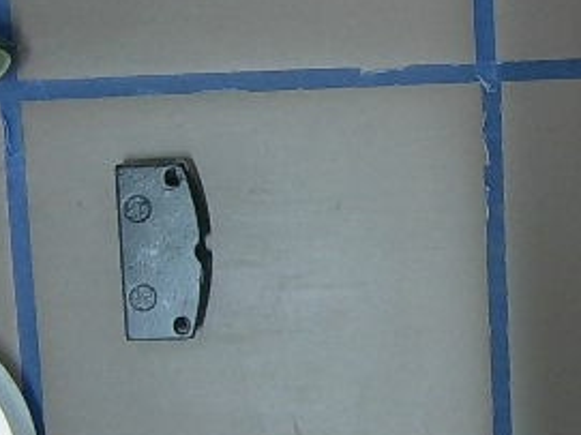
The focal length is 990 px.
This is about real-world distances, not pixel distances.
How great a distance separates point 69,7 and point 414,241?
20.6 cm

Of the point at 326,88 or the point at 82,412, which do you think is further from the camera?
the point at 82,412

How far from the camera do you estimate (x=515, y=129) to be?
0.482 meters

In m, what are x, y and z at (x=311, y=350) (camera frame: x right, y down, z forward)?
(0.011, 0.068, 0.518)

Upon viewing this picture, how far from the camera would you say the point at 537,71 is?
47.5 centimetres

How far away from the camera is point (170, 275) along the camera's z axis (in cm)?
51.4

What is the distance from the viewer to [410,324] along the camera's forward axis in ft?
1.663

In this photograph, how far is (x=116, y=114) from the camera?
0.515 metres

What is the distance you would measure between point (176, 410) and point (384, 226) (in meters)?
0.145

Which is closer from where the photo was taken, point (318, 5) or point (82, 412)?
point (318, 5)

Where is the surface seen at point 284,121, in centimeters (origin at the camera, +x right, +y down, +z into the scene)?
(-0.3, -4.8, 50.1)

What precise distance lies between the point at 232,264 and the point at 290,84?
0.316 ft

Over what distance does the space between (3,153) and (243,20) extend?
0.456ft

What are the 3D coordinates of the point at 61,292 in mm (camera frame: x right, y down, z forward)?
(-115, 38, 535)

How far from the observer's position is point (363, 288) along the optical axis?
0.508m

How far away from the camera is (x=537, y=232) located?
488 millimetres

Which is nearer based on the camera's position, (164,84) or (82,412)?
(164,84)

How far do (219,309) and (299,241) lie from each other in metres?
0.054

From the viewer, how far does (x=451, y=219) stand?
19.48 inches

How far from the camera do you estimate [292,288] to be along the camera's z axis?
0.514 meters

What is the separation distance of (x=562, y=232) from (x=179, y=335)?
0.199 m
